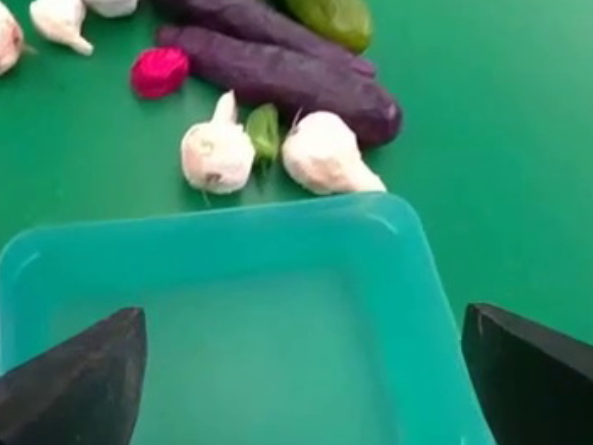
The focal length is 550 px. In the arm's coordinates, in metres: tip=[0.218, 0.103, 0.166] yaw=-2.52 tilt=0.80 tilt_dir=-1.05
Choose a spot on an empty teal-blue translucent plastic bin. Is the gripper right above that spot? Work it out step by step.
Empty teal-blue translucent plastic bin: at (237, 356)
Where the gripper would land: (234, 431)
Offset right in the picture ~ 0.001 m
Offset up in the picture ~ 0.037 m
Picture right, in the arm's axes = (cos(yaw), sin(yaw)) = (cos(-2.52), sin(-2.52)) = (-0.813, -0.582)
Picture up, in the arm's axes = (-sin(yaw), cos(yaw)) = (0.582, -0.813)
Move = offset right * picture right + offset up * picture up = 0.001 * (-0.813, -0.582) + 0.037 * (0.582, -0.813) = (0.021, -0.031) m
Target = tip + move = (0.218, 0.103) + (0.021, -0.031) = (0.239, 0.072) m
Distance to move = sqrt(0.021**2 + (-0.031)**2) = 0.037 m
Lined up (within 0.02 m)? 0.037 >= 0.02, so no
